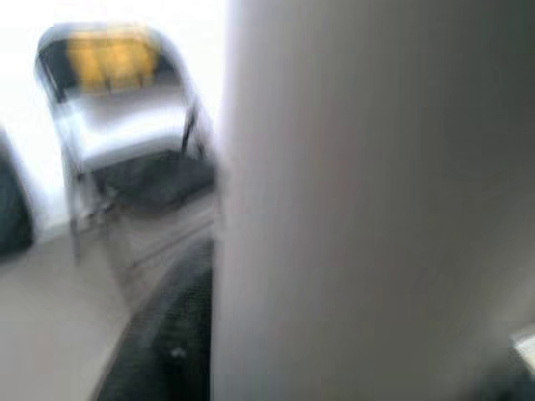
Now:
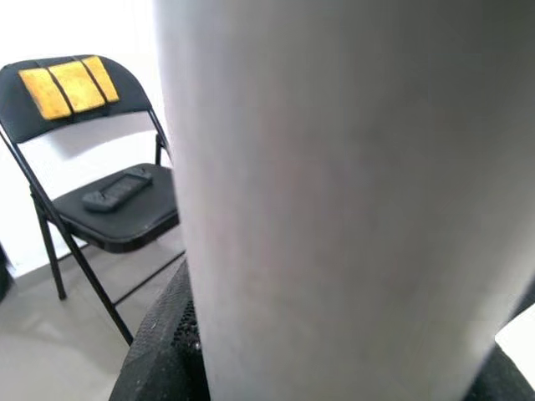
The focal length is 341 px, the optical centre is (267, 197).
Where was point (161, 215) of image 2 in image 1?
[184, 188]
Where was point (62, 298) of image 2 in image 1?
[81, 255]
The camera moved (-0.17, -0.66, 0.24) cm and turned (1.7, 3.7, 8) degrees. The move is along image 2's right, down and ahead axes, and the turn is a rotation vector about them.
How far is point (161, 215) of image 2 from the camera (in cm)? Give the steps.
In image 1: (184, 188)
Lens distortion: small
Without the rotation = (184, 188) rotated by (-1.7, -3.7, -8) degrees = (161, 211)
Parallax in y = 211 - 215 = -4 px, too small to triangulate
Depth by eye ~ 79.4 cm
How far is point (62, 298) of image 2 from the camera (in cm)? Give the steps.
In image 1: (81, 255)
Lens distortion: small
Without the rotation = (81, 255) rotated by (-1.7, -3.7, -8) degrees = (61, 296)
Parallax in y = 296 - 298 = -2 px, too small to triangulate
Depth by eye ~ 97.8 cm
